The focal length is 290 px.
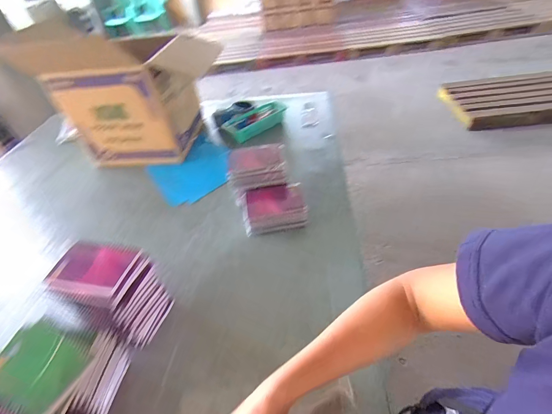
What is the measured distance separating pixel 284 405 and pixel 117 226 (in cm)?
64.2

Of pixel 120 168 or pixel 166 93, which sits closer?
pixel 166 93

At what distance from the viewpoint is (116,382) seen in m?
0.446

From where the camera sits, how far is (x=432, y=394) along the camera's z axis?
48.9 centimetres

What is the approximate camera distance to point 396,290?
0.336 meters

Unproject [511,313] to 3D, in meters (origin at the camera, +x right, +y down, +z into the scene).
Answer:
(0.193, 0.088, 0.240)

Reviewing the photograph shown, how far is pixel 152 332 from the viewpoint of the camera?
51.8cm

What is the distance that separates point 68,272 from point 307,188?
49.4 cm

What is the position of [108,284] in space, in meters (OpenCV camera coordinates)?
(-0.253, 0.118, 0.439)

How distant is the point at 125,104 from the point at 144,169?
206 millimetres

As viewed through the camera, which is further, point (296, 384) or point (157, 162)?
point (157, 162)

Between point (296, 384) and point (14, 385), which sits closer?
point (296, 384)

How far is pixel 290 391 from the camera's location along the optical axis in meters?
0.295

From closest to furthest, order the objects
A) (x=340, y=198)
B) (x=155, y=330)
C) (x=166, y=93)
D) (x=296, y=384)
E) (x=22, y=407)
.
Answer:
(x=296, y=384) < (x=22, y=407) < (x=155, y=330) < (x=340, y=198) < (x=166, y=93)

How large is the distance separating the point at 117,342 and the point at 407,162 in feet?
7.429

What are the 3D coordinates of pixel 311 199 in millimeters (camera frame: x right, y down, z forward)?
(88, -19, 719)

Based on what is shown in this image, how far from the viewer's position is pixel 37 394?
35.4cm

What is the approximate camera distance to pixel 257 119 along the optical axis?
1.042 m

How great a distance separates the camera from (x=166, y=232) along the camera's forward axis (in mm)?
688

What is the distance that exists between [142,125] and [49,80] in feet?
0.847

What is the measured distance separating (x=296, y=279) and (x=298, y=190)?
0.718 ft

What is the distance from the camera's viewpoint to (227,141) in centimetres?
95.6

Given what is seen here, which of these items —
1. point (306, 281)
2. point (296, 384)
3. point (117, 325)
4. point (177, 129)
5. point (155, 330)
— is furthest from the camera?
point (177, 129)
